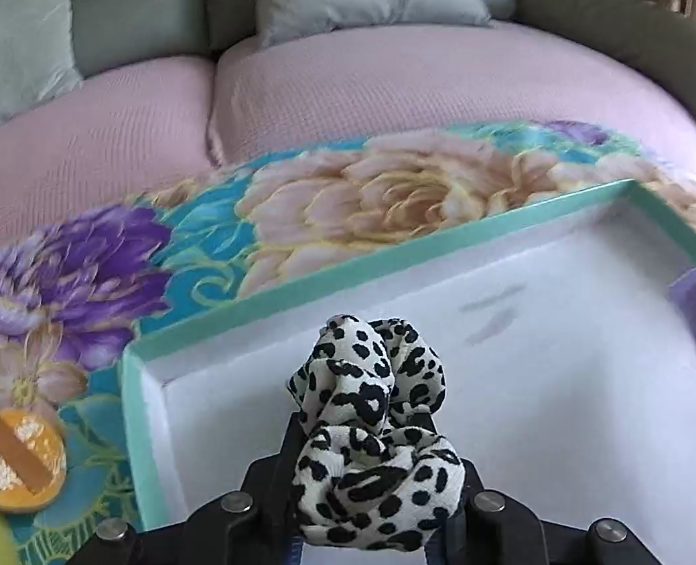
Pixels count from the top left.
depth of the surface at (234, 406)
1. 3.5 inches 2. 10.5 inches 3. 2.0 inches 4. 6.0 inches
4.
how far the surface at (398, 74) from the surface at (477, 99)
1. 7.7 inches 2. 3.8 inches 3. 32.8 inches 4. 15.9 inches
2.
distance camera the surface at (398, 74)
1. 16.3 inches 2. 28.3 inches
1.
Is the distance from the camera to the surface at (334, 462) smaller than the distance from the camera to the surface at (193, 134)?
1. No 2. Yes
2.
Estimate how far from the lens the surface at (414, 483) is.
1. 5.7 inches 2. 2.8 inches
2.
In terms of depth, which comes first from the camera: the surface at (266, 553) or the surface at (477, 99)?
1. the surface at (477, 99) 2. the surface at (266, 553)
2.
